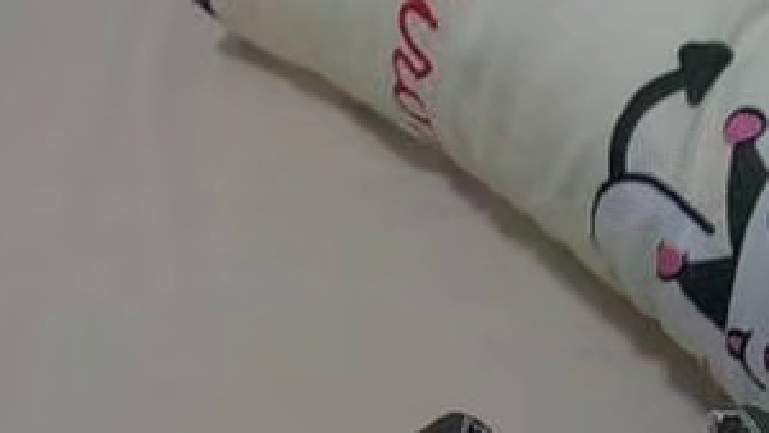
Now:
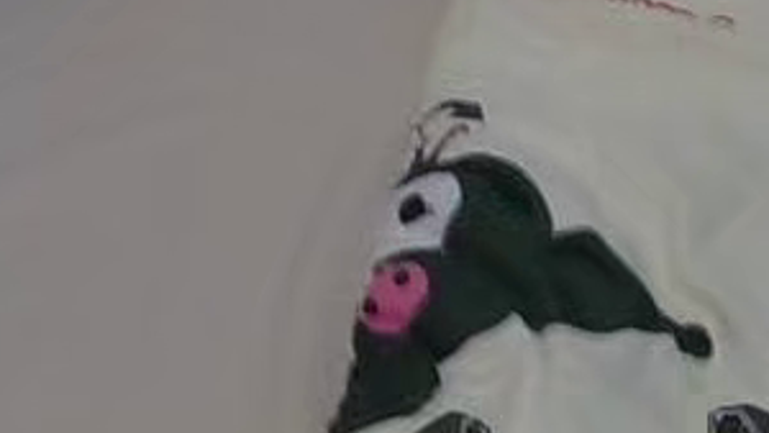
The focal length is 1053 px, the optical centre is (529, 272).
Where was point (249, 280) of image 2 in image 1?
[102, 17]
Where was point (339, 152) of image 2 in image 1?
out of view
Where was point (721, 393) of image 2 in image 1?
out of view
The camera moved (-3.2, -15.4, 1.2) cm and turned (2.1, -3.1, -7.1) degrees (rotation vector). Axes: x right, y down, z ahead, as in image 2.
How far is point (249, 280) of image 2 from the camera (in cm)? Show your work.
Match in image 1: (102, 17)
Lens distortion: small
With the camera's turn undone = (102, 17) rotated by (-2.1, 3.1, 7.1) degrees = (201, 16)
Shift in y = 16 − 280 = -264 px
Pixels from centre = 16 − 272 = -256 px
Depth = (focal length × move down − pixels from centre × move ahead) ÷ shift = (1053 × (-15.4) − (-256) × 1.2) ÷ (-264) = (-16216.2 − (-307.2)) ÷ (-264) = -15909 ÷ (-264) = 60.3 cm
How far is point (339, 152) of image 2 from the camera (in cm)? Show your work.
Match in image 1: out of view, so can't triangulate
Depth by eye ≈ 67.8 cm
